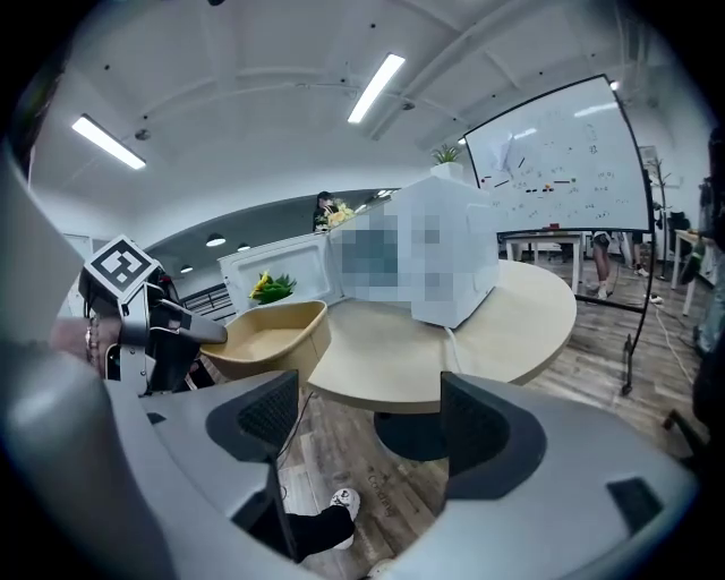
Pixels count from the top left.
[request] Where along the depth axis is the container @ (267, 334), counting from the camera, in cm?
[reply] 24.2 cm
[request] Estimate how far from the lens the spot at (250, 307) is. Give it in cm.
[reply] 47.1 cm
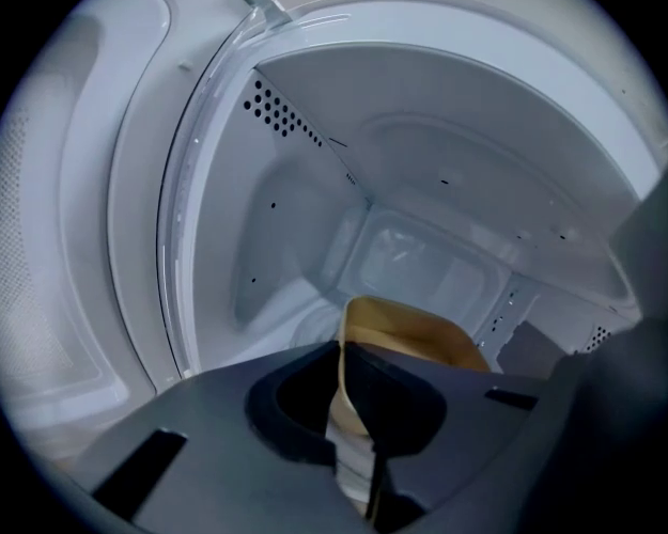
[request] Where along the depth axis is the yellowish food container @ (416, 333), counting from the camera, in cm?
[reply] 16.2 cm
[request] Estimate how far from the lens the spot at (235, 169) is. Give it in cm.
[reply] 5.4 cm
